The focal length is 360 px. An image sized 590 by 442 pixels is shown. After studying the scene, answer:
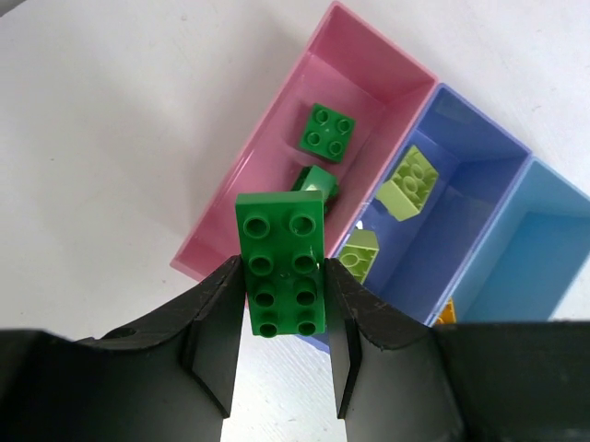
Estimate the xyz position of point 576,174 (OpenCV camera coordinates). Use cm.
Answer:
(23.8, -4.4, 30.5)

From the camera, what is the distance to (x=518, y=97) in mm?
290

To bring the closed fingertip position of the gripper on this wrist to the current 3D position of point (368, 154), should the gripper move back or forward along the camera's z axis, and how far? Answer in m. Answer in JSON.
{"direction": "forward", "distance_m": 0.095}

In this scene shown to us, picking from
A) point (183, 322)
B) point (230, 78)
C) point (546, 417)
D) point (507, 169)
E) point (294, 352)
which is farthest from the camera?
point (294, 352)

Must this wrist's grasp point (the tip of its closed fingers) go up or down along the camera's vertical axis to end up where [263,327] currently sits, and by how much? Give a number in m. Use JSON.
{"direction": "down", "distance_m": 0.027}

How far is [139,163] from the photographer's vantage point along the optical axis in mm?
249

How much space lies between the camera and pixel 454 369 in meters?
0.032

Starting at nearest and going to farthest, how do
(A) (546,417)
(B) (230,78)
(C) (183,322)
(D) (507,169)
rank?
(A) (546,417), (C) (183,322), (D) (507,169), (B) (230,78)

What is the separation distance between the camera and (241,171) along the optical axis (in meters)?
0.257

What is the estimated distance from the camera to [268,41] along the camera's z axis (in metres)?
0.255

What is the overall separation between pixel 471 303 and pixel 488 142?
0.446ft

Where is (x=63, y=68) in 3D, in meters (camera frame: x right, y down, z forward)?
(-0.156, -0.105, 0.237)

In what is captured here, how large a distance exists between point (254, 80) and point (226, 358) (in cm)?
20.6

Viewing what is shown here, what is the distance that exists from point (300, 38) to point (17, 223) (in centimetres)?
23.4

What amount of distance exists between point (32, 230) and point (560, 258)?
36.1 centimetres

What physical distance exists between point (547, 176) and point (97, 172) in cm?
29.6

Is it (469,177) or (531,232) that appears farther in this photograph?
(531,232)

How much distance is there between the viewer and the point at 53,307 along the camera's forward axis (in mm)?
249

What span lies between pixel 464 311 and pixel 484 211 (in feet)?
0.361

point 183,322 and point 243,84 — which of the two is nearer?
point 183,322

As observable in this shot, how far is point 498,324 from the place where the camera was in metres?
0.034

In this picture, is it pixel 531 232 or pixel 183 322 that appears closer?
pixel 183 322

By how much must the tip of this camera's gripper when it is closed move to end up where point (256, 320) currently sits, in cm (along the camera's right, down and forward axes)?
(-1.1, 2.4, 0.2)

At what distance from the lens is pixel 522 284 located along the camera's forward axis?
26.1cm

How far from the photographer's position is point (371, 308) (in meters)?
0.091

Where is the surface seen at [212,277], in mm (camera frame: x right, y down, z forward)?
(-28, 17, 120)

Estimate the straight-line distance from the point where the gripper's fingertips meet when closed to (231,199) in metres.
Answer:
0.121
